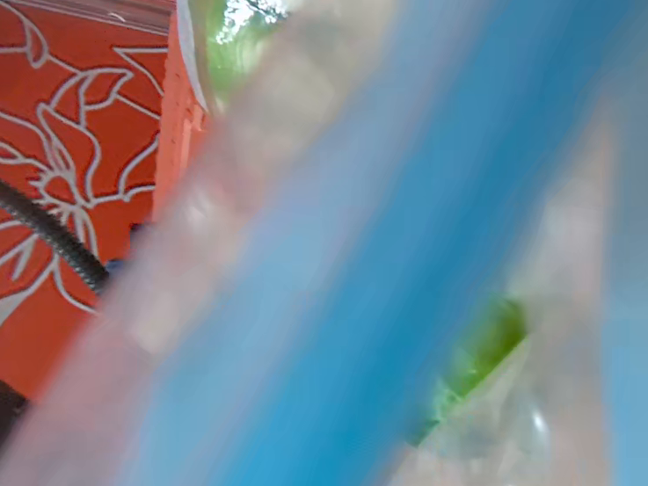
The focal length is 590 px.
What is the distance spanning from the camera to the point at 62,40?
874 mm

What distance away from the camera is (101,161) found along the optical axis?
0.857 meters

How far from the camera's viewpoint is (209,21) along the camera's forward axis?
1.145ft

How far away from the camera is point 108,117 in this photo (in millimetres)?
871

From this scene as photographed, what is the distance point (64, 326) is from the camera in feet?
2.622

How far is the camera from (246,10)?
1.063ft

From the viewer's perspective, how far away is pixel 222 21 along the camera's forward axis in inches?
13.36

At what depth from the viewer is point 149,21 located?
905mm

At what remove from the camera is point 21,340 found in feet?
2.562
